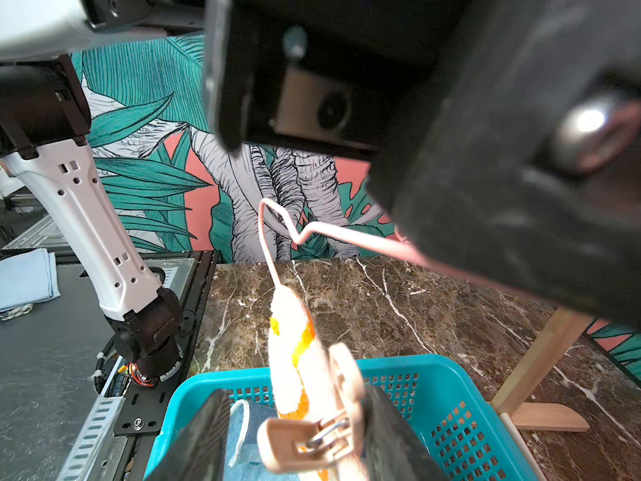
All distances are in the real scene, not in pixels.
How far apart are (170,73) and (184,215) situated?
28.0 centimetres

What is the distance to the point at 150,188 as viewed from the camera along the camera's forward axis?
22.77 inches

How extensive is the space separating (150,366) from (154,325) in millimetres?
86

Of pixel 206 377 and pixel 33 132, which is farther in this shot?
pixel 206 377

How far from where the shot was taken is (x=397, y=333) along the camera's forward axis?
514 mm

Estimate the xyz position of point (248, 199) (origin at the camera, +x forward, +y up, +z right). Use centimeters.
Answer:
(62.5, 9.1, -17.2)

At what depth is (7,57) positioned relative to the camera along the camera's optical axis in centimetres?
17.7

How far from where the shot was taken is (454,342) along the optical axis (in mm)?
507

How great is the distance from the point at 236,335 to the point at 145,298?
0.195 meters

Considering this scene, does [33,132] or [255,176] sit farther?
[255,176]

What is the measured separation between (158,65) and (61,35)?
1.314 feet

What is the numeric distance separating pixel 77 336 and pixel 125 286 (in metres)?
0.279

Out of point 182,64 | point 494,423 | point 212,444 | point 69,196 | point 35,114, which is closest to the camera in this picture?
point 212,444

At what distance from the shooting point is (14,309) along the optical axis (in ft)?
1.539

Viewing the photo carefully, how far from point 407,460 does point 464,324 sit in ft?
1.806

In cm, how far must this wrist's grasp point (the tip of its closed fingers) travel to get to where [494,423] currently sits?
30.4

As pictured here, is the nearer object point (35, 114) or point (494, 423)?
point (35, 114)

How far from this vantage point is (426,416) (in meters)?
0.368

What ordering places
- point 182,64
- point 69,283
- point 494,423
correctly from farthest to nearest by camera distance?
point 69,283 > point 182,64 > point 494,423

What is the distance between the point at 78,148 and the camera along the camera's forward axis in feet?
0.859

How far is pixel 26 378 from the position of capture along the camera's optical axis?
37.9 centimetres

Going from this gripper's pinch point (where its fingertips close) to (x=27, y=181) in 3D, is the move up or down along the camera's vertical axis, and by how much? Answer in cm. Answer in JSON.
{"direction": "up", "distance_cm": 10.7}

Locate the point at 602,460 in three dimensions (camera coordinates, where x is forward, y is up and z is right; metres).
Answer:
(0.377, -0.262, 0.357)

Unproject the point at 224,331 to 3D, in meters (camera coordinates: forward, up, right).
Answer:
(0.485, -0.160, -0.181)

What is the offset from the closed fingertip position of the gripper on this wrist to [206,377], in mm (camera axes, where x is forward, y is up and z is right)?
(211, -100, -127)

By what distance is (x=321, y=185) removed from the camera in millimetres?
636

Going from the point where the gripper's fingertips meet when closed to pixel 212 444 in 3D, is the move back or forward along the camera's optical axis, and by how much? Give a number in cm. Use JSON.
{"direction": "back", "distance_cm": 2.8}
